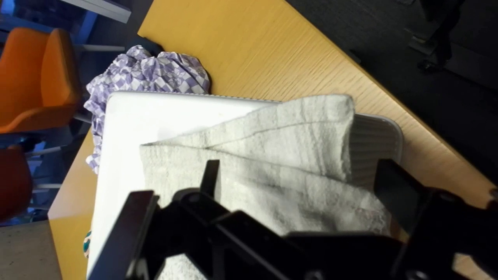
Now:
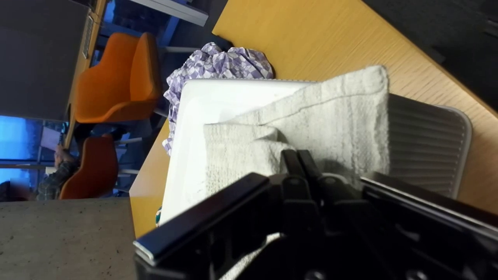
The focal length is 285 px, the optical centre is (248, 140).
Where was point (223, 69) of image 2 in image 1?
[154, 76]
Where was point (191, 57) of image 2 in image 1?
[115, 62]
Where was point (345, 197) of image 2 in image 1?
on the gripper
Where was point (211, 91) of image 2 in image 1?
[143, 107]
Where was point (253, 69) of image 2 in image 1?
[187, 76]
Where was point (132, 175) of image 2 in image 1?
[51, 190]
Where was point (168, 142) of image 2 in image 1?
[93, 159]
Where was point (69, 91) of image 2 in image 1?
out of view
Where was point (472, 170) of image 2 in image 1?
hidden
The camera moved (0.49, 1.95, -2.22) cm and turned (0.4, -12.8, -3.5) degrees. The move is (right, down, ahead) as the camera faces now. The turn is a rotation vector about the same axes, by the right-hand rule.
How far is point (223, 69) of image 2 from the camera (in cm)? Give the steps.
Match in image 1: (154, 76)
Lens distortion: small
Corrected for the turn = (154, 76) rotated by (-0.4, 12.8, 3.5) degrees = (225, 77)
Parallax in y = 77 - 69 = 8 px, too small to triangulate
Depth by eye ≈ 47.0 cm
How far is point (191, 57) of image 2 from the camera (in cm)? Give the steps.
Match in image 1: (115, 62)
Lens distortion: small
Corrected for the turn = (115, 62) rotated by (-0.4, 12.8, 3.5) degrees = (191, 64)
Parallax in y = 64 - 57 = 7 px, too small to triangulate
Depth by eye ≈ 54.4 cm
